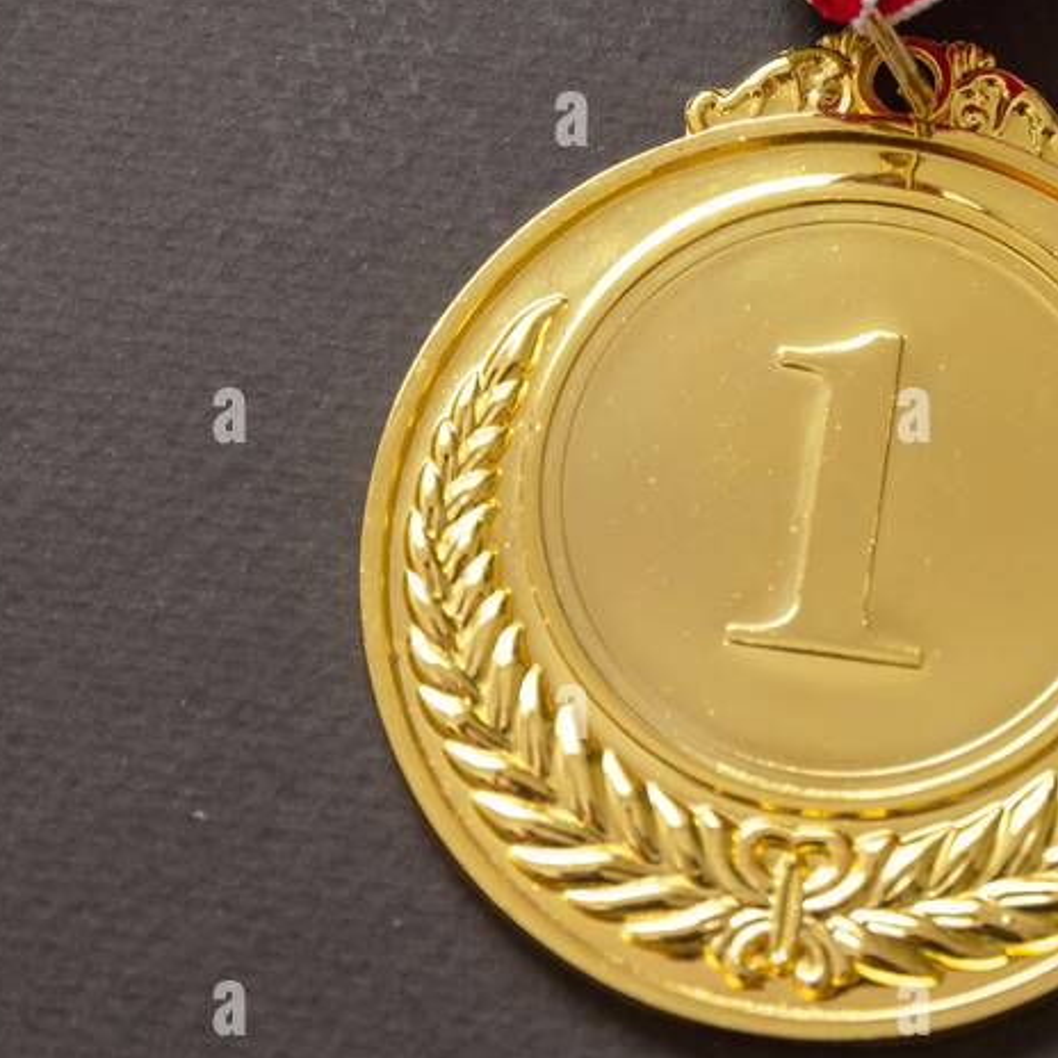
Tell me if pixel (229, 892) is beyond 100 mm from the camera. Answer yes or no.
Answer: yes
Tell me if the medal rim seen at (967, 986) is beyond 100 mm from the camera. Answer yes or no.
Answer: yes
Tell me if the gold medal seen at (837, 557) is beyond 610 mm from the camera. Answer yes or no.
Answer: no
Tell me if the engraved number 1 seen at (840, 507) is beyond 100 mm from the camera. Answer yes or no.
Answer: yes
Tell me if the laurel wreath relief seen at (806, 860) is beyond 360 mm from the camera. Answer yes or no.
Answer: no
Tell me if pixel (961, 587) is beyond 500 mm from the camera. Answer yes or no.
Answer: no
